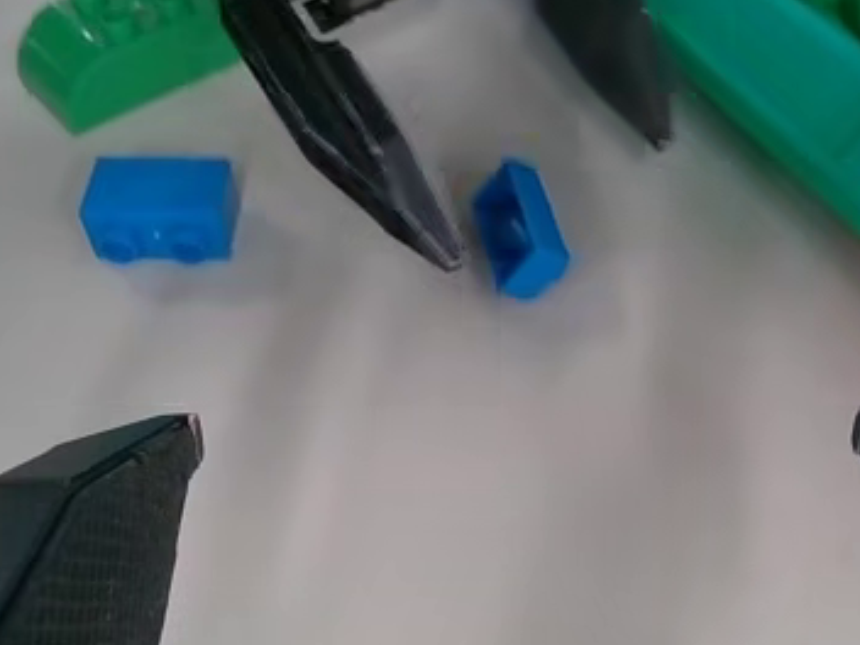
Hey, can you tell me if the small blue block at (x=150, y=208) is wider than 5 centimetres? no
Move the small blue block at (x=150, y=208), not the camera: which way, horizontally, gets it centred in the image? right
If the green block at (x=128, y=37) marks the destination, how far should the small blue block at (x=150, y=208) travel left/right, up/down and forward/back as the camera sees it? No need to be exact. left: 2 centimetres; up: 5 centimetres; forward: 3 centimetres
